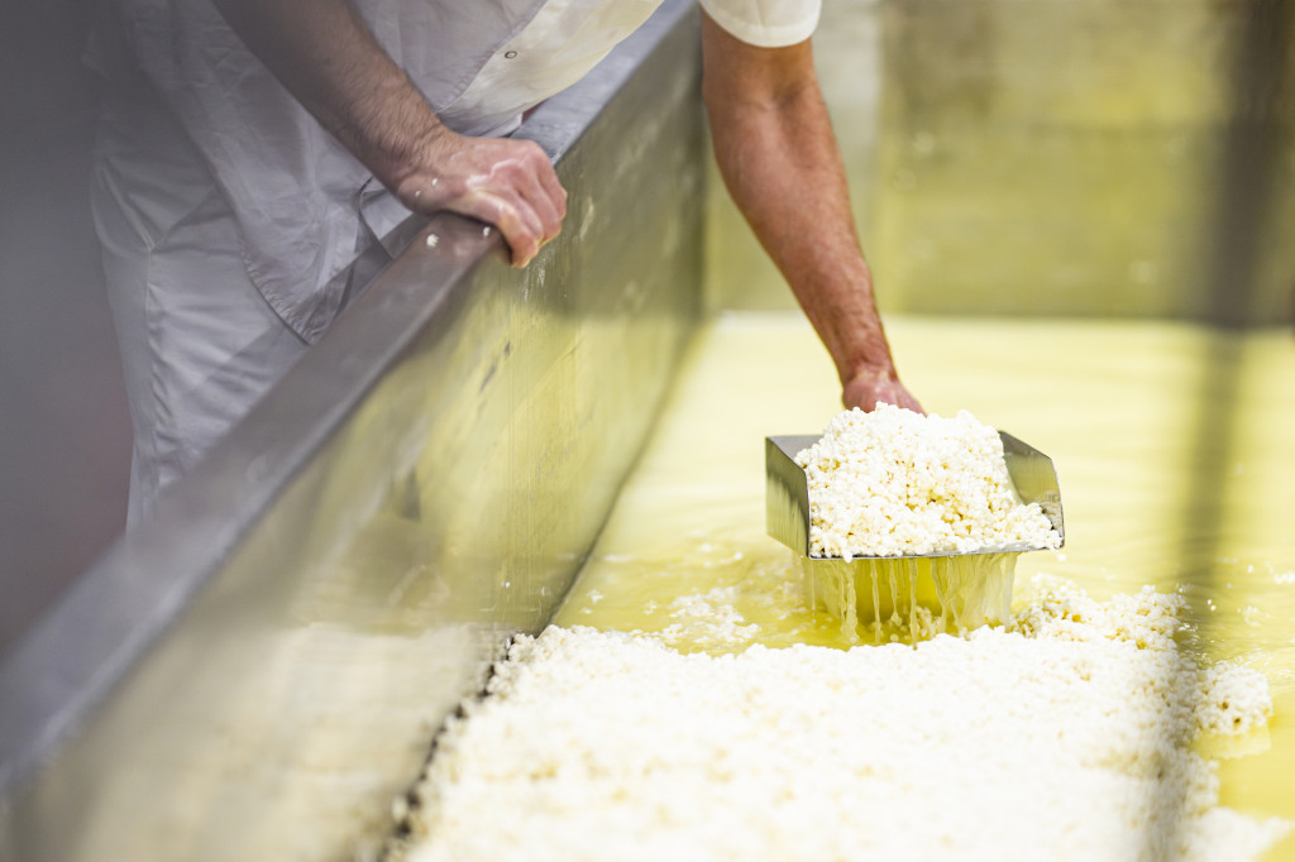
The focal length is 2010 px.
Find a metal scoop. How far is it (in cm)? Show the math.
Pixel: (909, 574)
Endpoints: (769, 535), (1062, 542)
Apparent size = √((1062 - 769)² + (542 - 535)²) = 293 px
True size ≈ 25.0 cm
Depth = focal length × true size / apparent size = 2010 × 25.0 / 293 = 171.5 cm
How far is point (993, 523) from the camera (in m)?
1.671
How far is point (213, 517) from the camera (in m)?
1.208
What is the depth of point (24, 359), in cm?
198.2
